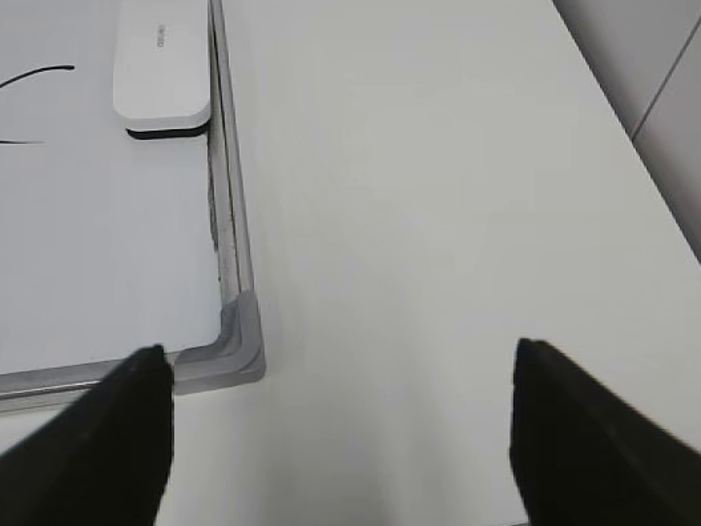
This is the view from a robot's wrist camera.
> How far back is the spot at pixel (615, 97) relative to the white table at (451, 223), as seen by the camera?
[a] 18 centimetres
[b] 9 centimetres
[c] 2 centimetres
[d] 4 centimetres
[b] 9 centimetres
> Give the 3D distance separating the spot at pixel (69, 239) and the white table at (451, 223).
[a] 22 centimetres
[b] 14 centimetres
[a] 22 centimetres
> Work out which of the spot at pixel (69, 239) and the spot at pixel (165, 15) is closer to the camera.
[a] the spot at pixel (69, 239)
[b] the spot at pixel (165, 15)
[a] the spot at pixel (69, 239)
